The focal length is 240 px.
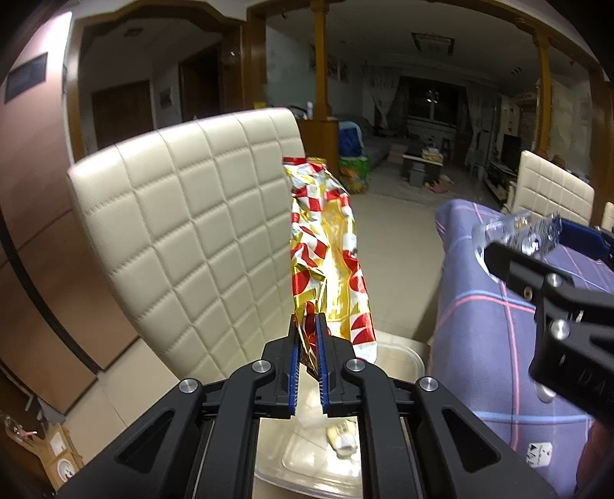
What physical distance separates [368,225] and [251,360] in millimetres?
1768

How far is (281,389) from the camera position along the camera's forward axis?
69 mm

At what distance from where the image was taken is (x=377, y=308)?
1.255m

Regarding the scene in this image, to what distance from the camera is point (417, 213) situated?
7.290 ft

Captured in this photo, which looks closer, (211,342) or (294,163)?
(294,163)

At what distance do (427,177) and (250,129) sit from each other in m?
3.268

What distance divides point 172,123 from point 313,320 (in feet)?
12.682

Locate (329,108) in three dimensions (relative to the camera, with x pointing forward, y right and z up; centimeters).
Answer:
(191.6, 21.1, 145.6)

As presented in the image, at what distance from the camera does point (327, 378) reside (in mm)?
73

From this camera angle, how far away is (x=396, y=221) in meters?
2.090

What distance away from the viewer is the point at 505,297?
0.783ft

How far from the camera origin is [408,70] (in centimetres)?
381.6

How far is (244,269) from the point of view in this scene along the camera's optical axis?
37.5 centimetres

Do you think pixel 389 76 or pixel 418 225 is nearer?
pixel 418 225

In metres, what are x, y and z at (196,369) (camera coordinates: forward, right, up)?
(0.307, -0.170, -0.168)

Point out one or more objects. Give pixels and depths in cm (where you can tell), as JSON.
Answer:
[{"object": "clear plastic bin", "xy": [398, 365]}, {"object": "cream quilted chair", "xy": [184, 230], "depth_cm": 26.3}]

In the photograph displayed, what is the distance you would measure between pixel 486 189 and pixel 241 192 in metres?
4.513

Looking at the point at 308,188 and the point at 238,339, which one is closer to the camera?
the point at 308,188
